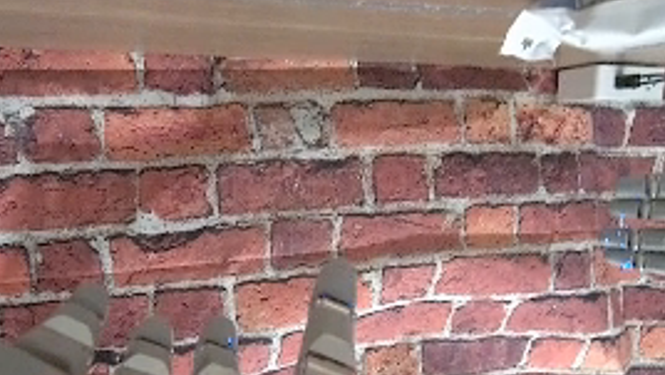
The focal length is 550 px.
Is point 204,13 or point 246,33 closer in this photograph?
point 204,13

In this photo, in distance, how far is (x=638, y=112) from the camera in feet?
3.281

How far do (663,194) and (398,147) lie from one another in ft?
1.216

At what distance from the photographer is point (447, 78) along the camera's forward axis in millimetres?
823

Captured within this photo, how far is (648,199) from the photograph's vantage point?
45.3cm

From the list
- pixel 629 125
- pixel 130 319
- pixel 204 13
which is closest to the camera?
pixel 204 13

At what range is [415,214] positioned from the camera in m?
0.776

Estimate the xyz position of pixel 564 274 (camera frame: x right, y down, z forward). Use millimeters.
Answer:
(362, 134, 903)

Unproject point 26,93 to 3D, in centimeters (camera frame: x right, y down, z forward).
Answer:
(-35.3, -9.7, 62.8)

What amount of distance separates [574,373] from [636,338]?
0.546 feet

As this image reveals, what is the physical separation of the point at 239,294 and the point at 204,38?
0.277 meters

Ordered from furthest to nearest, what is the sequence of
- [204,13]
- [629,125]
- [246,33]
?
[629,125] > [246,33] > [204,13]

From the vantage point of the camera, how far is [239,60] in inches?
28.71

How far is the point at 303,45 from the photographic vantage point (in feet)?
2.112

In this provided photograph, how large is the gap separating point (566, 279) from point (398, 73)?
411 mm

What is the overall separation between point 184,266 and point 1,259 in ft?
0.719

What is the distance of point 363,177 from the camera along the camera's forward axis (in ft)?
2.468

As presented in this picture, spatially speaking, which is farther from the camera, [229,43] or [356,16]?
[229,43]

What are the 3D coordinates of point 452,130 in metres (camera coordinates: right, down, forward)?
(0.162, -0.066, 0.813)

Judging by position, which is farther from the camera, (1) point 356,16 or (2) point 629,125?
(2) point 629,125

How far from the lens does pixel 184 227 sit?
0.666m

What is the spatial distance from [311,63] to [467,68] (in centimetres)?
23.4

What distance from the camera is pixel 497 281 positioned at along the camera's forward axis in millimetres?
840
